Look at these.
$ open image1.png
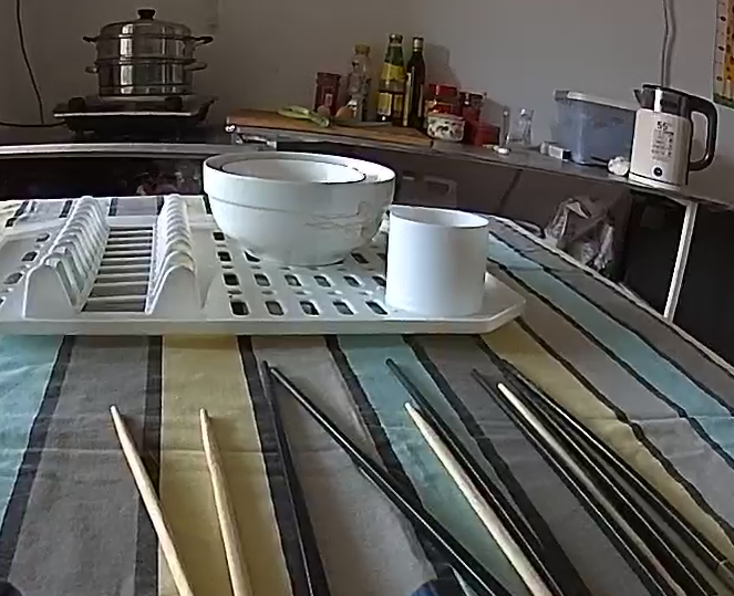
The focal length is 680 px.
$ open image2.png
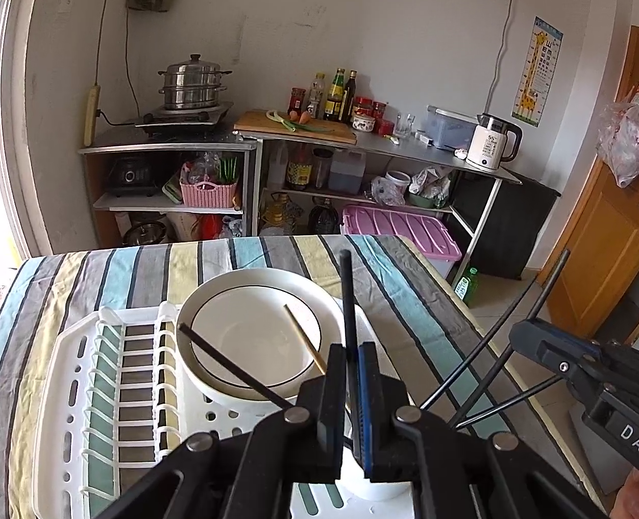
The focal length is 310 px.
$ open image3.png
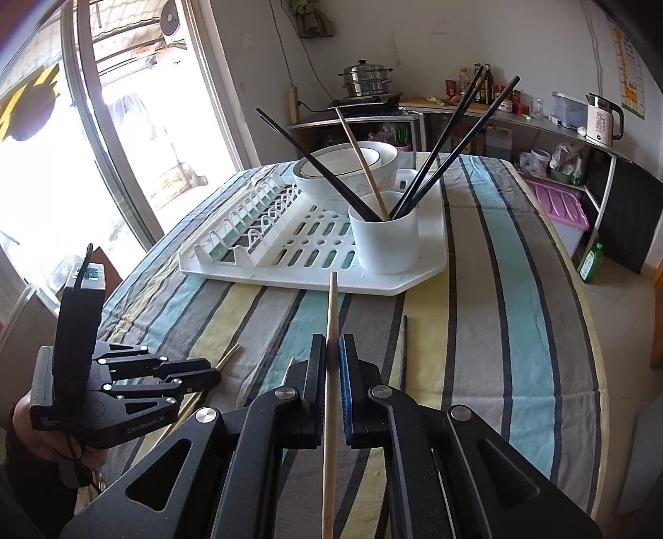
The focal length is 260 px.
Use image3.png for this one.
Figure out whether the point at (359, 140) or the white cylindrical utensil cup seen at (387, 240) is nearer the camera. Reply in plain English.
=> The white cylindrical utensil cup seen at (387, 240).
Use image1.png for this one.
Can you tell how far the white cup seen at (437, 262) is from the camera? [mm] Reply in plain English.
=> I'd estimate 434 mm.
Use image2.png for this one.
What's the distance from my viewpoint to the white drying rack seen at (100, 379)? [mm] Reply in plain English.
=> The depth is 251 mm.
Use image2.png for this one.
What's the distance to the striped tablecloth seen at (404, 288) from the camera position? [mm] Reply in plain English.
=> 465 mm.
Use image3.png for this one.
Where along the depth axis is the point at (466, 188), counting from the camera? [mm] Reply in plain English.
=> I'd say 368 mm.
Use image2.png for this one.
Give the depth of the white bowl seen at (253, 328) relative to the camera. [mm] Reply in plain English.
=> The white bowl seen at (253, 328) sits about 293 mm away.
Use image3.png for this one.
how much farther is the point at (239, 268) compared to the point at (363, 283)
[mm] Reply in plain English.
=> The point at (239, 268) is farther by 69 mm.
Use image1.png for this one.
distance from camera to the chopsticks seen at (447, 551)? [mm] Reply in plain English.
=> Roughly 235 mm from the viewpoint.
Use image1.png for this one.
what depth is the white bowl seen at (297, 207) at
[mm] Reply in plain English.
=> Around 488 mm.
